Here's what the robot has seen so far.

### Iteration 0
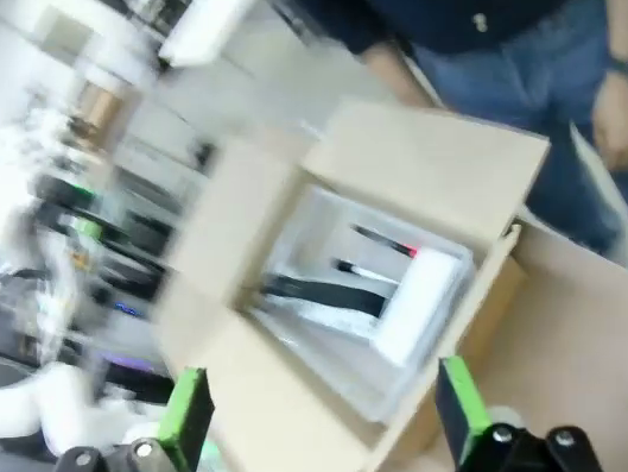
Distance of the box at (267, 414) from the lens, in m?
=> 0.50 m
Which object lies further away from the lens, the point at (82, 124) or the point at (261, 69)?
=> The point at (261, 69)
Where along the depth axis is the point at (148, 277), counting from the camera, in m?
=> 2.40 m

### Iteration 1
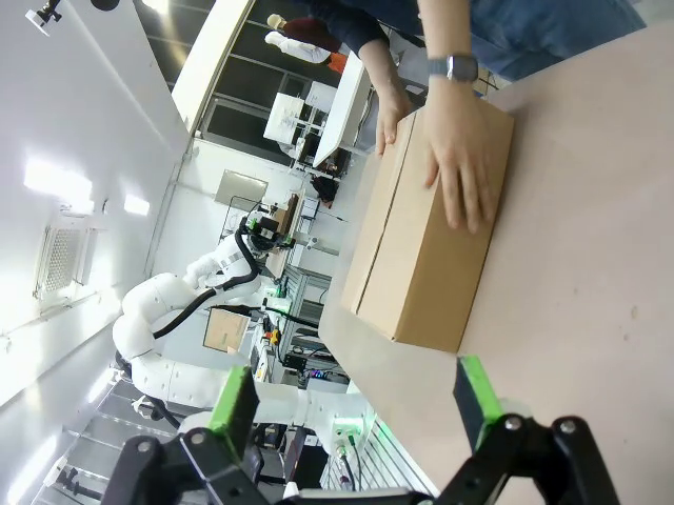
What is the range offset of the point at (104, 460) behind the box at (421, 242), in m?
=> 2.17 m
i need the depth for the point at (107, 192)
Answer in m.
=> 2.92 m
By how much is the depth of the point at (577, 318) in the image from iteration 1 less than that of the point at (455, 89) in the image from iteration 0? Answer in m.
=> 0.30 m
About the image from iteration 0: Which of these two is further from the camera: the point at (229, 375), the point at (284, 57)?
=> The point at (284, 57)
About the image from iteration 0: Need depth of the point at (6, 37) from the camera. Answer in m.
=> 3.52 m
